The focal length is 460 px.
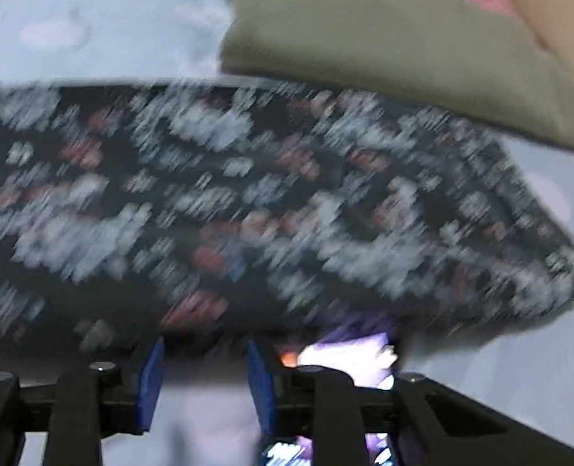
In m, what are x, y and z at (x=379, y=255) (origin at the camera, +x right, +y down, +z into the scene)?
(0.051, 0.012, 0.255)

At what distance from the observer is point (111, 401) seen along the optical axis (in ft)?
0.269

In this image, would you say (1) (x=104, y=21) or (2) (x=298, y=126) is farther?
(1) (x=104, y=21)

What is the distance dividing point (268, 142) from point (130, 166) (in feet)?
0.331

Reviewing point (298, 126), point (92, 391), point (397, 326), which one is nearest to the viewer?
point (92, 391)

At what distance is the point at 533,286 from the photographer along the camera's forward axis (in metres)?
0.288

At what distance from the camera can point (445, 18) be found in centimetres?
51.5

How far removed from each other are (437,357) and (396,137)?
7.32 inches

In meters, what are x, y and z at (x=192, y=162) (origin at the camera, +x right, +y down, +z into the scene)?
(-0.062, -0.047, 0.305)

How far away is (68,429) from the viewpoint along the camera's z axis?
0.065 m

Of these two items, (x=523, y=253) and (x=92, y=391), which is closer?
(x=92, y=391)

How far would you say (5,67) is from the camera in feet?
1.129

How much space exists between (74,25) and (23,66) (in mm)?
98

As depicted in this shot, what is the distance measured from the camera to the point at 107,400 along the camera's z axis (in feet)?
0.271

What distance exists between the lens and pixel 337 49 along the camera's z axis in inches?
16.41

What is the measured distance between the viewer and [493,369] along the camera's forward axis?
0.878ft

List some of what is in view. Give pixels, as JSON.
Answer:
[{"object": "floral garment", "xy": [154, 213]}, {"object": "lit phone screen", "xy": [347, 357]}]

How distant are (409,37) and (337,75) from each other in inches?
4.58
